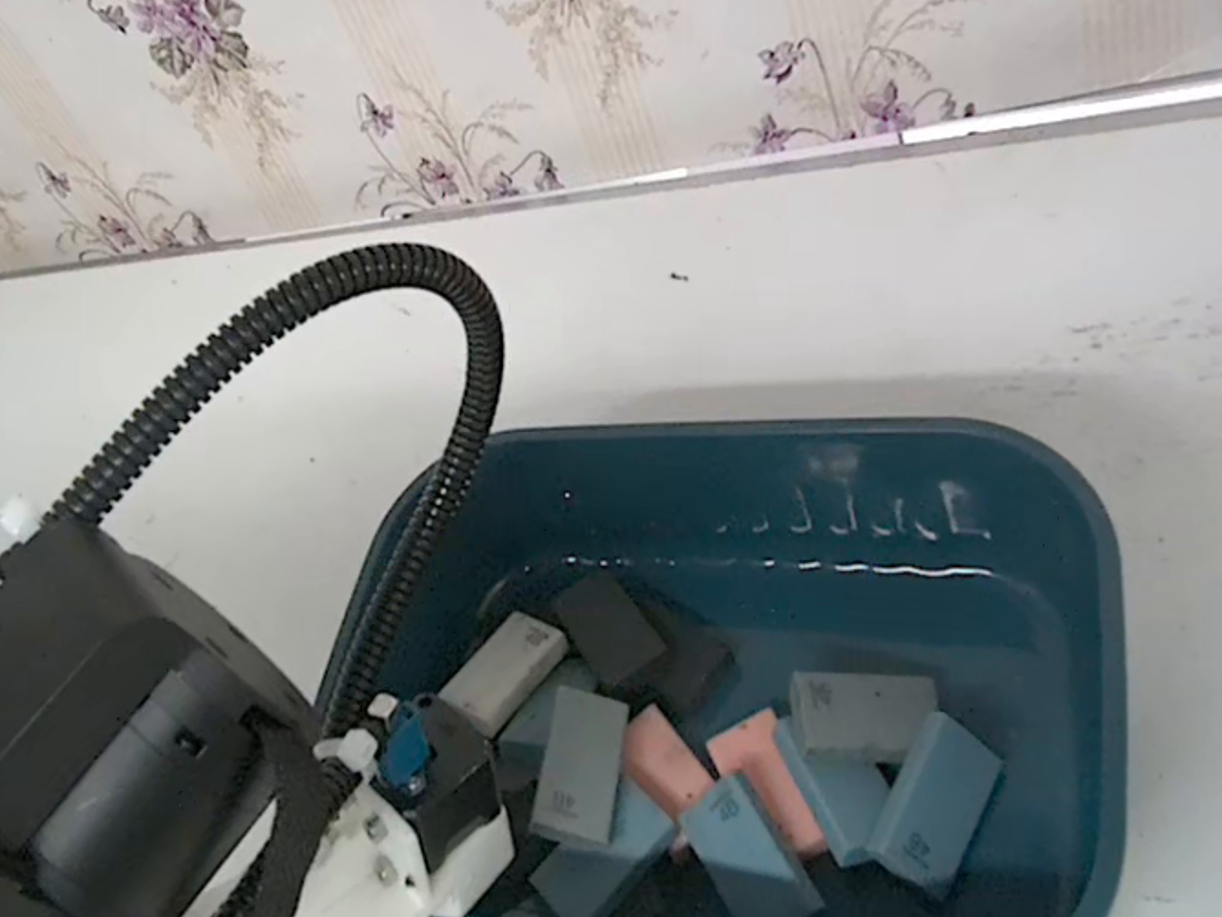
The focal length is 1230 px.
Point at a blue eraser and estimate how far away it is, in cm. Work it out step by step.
Position in the image: (928, 820)
Endpoints: (904, 877), (968, 732)
Size in the image = sqrt((968 - 904)^2 + (877 - 732)^2) = 158 px
Physical size ≈ 4.4 cm
Depth = focal length * physical size / size in the image = 1230 * 4.4 / 158 = 34.3 cm
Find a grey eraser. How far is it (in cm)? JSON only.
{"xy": [575, 797], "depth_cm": 39.0}
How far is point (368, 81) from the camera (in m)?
0.646
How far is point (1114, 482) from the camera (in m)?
0.420
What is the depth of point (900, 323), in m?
0.495
